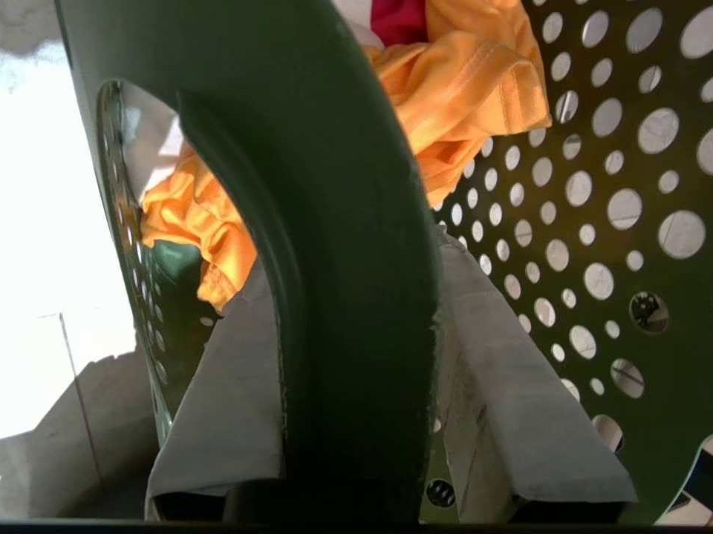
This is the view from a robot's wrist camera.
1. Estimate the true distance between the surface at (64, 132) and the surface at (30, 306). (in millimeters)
~162 millimeters
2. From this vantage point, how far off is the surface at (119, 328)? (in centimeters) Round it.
47 centimeters or so.
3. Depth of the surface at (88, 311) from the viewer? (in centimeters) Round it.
That's 45 centimeters.
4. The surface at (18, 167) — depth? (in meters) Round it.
Roughly 0.37 meters.
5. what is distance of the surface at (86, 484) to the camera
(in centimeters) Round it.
51 centimeters, roughly.
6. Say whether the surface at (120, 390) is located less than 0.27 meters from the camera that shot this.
No.
